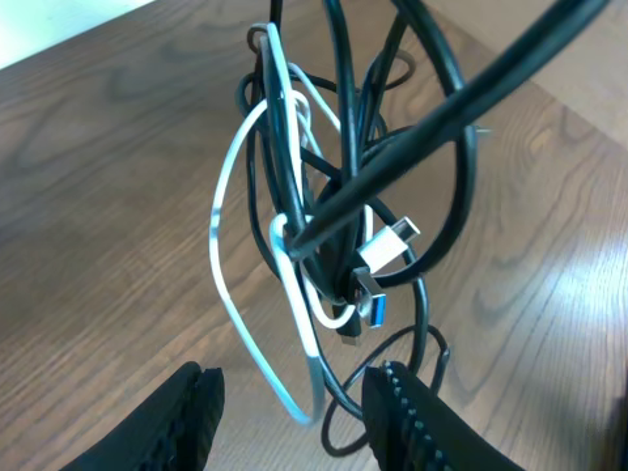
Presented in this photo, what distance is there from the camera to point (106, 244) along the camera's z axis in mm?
372

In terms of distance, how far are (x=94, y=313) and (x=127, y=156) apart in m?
0.164

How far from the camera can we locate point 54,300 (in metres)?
0.336

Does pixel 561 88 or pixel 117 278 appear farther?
pixel 561 88

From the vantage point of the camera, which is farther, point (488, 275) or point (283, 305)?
point (488, 275)

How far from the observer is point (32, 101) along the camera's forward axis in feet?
1.356

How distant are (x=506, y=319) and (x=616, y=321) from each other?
170mm

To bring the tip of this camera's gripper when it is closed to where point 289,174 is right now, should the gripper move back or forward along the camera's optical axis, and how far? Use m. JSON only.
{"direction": "forward", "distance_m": 0.027}

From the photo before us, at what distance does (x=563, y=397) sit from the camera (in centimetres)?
45.8

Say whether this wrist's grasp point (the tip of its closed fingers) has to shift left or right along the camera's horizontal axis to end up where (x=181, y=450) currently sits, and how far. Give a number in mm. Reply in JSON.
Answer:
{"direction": "left", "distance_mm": 20}

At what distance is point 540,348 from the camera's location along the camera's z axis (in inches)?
18.88

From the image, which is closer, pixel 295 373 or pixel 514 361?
pixel 295 373

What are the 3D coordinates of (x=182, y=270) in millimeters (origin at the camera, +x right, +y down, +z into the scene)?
(-121, 32, 384)

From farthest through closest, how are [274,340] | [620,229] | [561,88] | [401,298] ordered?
[561,88], [620,229], [401,298], [274,340]

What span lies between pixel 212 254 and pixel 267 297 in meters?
0.065

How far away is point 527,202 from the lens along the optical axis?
590 mm

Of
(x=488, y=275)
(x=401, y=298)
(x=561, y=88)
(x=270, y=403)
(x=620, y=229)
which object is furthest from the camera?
(x=561, y=88)

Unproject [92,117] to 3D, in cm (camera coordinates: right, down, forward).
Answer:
(-23.0, -12.3, 42.7)

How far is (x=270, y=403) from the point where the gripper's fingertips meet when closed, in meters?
0.284

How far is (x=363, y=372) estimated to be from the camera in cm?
39.6

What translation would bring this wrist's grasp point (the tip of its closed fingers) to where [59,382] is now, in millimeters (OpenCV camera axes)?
(-188, 78, 216)

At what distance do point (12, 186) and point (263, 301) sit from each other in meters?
0.250

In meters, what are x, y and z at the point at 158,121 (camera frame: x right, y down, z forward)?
(-0.169, -0.124, 0.454)

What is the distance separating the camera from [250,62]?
542mm

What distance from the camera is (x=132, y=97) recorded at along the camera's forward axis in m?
0.456

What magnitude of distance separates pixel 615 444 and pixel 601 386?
5.8 centimetres

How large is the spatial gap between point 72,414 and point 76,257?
0.129 meters
